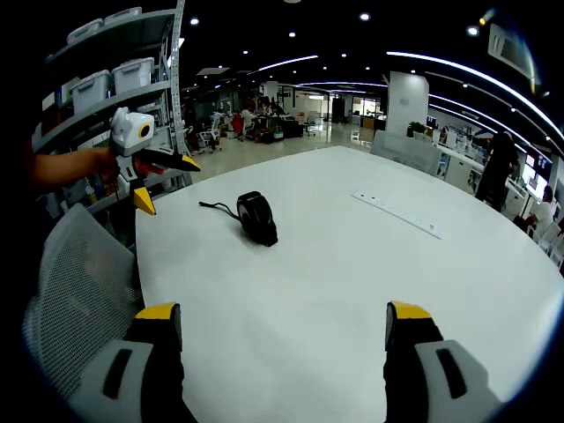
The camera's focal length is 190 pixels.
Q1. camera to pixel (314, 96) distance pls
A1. 5.20 meters.

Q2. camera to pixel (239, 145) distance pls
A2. 4.25 meters.

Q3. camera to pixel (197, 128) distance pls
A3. 4.24 meters.

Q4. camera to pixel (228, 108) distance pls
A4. 5.00 meters.

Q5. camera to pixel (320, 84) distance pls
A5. 4.92 meters.

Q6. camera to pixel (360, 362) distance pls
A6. 0.17 meters.

